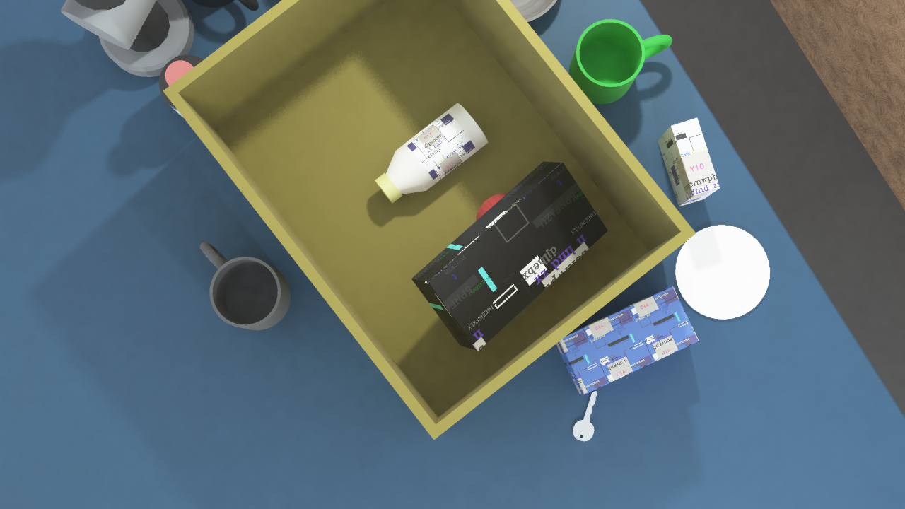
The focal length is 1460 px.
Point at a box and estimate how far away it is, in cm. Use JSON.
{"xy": [688, 162], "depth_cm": 144.3}
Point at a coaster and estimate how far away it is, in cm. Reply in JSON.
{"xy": [722, 272], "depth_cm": 152.7}
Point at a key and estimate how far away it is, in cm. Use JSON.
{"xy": [585, 423], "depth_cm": 151.4}
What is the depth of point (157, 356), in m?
1.524
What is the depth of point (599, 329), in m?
1.460
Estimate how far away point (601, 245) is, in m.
1.530
